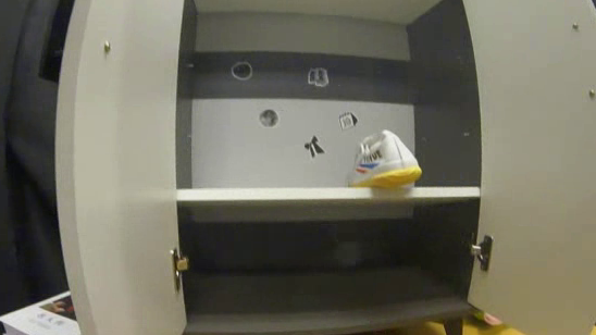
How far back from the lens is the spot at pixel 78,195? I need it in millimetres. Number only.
176
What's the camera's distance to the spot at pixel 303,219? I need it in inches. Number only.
25.7
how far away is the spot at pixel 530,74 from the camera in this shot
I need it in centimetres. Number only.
34.9
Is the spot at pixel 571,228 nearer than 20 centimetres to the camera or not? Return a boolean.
false
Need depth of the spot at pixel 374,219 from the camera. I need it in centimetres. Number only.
67.0
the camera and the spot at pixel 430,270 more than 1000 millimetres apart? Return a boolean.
false
